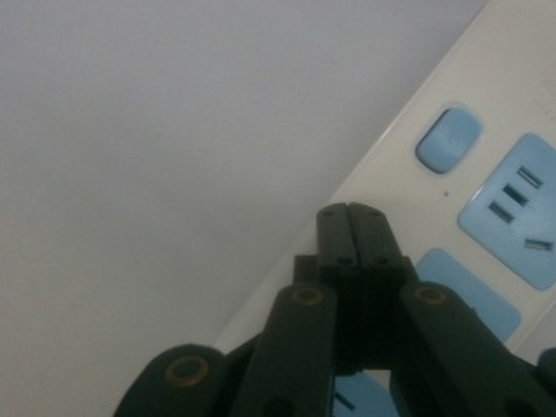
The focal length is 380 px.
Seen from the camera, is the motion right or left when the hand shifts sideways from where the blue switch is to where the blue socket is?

Right.

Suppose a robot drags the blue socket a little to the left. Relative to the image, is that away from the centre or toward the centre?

Toward the centre.

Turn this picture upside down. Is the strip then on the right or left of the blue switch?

Left.

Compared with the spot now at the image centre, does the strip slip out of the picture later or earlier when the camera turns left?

Earlier.

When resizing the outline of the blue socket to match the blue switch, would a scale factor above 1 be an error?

Yes.

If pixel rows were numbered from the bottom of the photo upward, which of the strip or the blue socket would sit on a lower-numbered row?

The blue socket.

